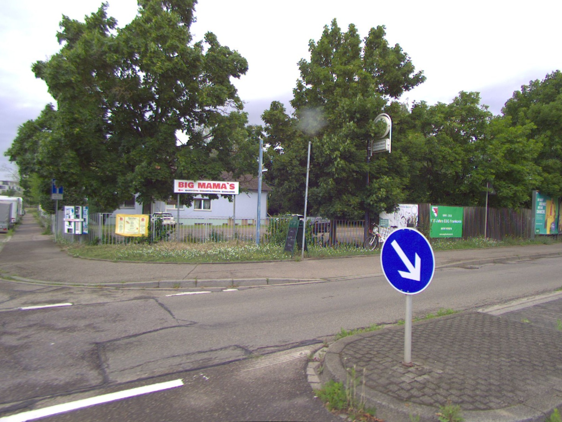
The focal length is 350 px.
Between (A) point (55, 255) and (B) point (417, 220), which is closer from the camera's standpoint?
(A) point (55, 255)

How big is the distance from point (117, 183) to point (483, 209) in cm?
1739

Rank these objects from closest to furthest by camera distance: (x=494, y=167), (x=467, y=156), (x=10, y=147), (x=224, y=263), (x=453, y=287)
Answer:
1. (x=453, y=287)
2. (x=224, y=263)
3. (x=10, y=147)
4. (x=494, y=167)
5. (x=467, y=156)

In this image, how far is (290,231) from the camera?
1101cm

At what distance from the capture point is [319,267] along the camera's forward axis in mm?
9467

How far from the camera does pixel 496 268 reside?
1014 centimetres

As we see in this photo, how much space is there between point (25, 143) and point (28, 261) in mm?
5382

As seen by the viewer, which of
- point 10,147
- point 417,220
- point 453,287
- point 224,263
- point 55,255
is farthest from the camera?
point 417,220

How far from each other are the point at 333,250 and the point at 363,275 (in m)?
3.25

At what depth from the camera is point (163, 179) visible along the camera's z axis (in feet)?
51.5

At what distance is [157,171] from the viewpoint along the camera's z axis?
1299 cm

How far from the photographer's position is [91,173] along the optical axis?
1302 cm

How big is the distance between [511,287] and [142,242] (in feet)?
36.2

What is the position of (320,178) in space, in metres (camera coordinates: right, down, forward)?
(1.59, -1.25, 13.95)

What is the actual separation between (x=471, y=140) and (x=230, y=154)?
1273 cm

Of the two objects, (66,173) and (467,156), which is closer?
(66,173)

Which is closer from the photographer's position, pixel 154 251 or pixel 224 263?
pixel 224 263

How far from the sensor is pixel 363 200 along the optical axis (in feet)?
45.9

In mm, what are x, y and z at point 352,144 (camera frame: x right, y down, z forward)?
(2714, -2419, 13131)

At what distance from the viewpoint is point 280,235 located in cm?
1322

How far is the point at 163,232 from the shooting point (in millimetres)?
13556

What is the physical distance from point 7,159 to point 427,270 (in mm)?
17076

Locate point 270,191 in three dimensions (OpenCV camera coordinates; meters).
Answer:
(-1.67, -2.91, 53.35)
